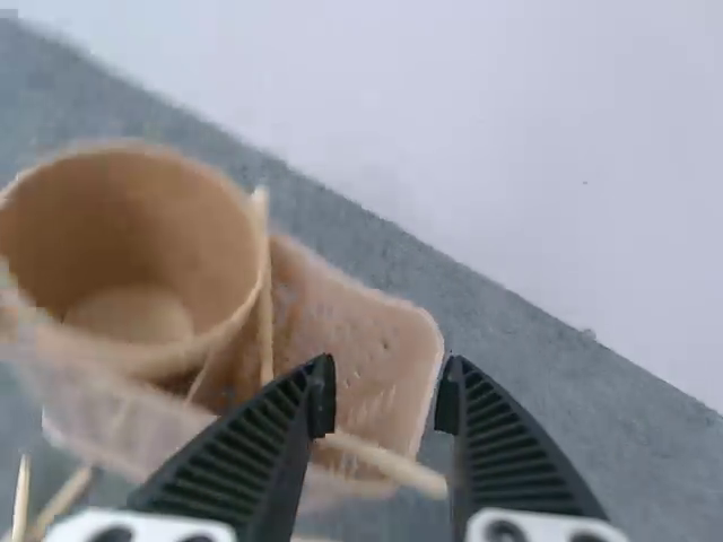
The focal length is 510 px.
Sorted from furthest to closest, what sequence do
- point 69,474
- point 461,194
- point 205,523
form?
point 461,194
point 69,474
point 205,523

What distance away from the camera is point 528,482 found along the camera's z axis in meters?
0.086

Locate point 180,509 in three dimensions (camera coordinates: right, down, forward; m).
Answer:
(-0.027, 0.038, 0.079)

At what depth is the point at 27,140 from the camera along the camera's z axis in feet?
1.173

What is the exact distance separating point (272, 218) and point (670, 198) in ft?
0.876

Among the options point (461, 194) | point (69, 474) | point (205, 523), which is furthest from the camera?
point (461, 194)

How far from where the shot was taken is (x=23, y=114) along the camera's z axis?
36.6cm

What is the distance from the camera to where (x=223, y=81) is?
380mm

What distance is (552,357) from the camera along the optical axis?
41.4cm

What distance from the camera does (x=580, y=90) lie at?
29.2 cm

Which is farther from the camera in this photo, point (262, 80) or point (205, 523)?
point (262, 80)

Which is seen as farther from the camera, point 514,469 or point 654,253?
point 654,253

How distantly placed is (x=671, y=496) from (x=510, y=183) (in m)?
0.267

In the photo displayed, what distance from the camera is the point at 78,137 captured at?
14.62 inches

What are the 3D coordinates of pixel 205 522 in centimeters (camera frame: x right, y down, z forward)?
(-2.3, 3.8, 7.7)

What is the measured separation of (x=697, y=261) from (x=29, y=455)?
0.416 metres

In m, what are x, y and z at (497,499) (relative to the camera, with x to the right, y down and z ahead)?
(0.023, 0.037, 0.083)

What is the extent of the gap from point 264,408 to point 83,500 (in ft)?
0.722

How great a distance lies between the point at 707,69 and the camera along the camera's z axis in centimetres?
26.1

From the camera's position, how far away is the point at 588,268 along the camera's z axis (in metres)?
0.378

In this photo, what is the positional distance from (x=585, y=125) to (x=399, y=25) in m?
0.125

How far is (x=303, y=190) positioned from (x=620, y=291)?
254 millimetres
